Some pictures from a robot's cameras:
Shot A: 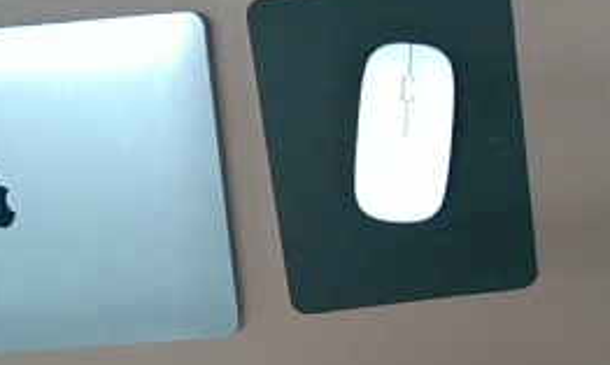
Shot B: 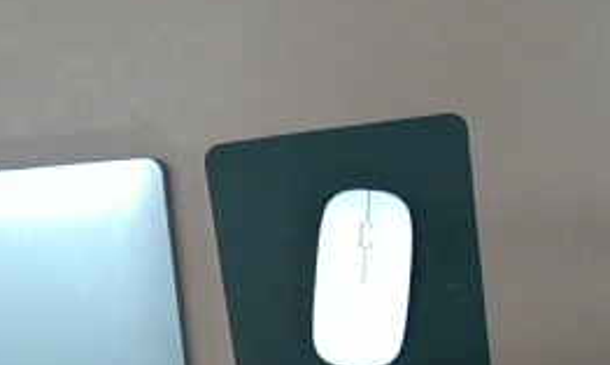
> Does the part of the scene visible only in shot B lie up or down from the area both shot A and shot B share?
Up.
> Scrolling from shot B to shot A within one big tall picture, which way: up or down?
Down.
